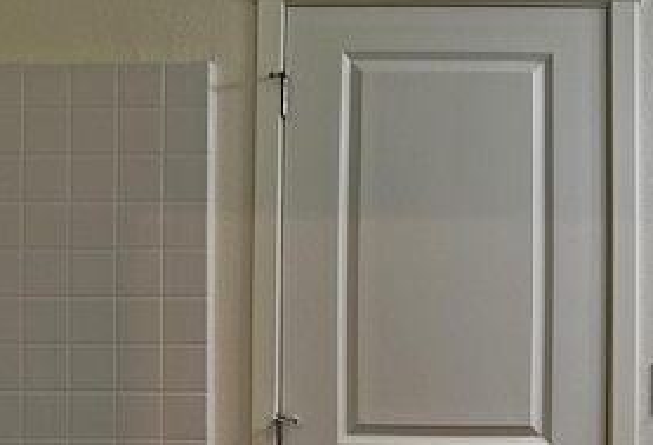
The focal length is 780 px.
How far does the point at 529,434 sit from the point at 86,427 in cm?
96

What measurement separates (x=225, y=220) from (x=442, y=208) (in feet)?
1.56

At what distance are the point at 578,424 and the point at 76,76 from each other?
1.33 meters

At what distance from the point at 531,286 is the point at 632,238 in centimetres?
24

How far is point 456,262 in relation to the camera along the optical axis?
1.67m

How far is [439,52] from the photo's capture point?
5.63ft

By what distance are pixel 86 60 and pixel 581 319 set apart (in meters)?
1.22

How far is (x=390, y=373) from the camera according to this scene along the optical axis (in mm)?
1670

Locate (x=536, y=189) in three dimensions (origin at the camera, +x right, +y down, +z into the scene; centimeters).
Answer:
(46, -7, 166)

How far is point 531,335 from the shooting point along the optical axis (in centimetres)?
163

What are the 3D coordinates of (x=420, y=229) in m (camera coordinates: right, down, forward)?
(0.21, 0.02, 1.69)

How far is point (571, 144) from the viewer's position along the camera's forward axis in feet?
5.44

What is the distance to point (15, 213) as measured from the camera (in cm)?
180

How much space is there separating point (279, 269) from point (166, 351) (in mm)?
301

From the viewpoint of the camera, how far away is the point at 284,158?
1.74 metres

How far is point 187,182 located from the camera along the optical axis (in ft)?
5.74

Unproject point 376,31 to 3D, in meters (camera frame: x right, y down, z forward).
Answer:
(0.12, -0.42, 1.74)

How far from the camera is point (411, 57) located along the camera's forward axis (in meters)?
1.73
